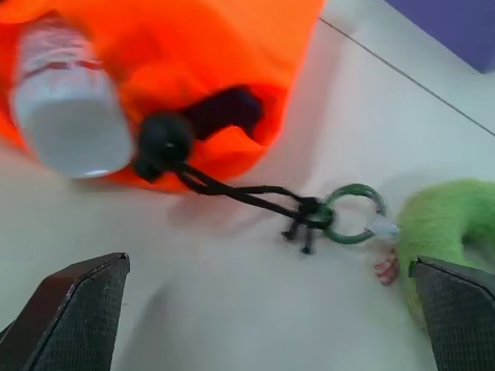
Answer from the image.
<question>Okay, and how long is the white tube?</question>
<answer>About 4.8 centimeters.</answer>
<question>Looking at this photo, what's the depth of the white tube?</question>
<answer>About 11.3 centimeters.</answer>
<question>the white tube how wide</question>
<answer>About 2.9 centimeters.</answer>
